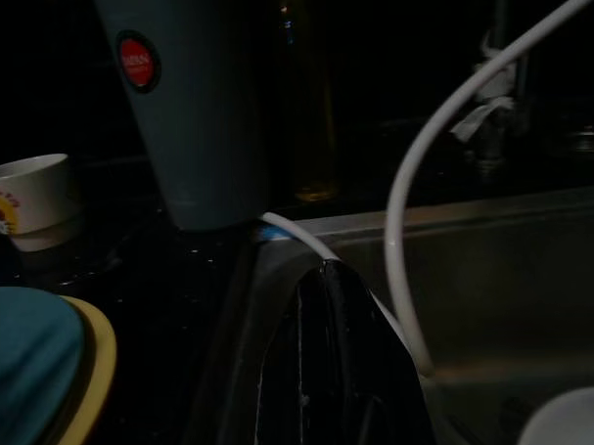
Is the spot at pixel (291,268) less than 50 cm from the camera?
yes
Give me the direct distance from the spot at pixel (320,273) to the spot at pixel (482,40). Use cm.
~38.2 cm
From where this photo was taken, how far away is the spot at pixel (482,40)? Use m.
~0.379 m
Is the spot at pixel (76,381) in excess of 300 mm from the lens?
no
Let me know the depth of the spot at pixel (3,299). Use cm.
~26.1 cm
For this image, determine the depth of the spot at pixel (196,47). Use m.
~0.304 m
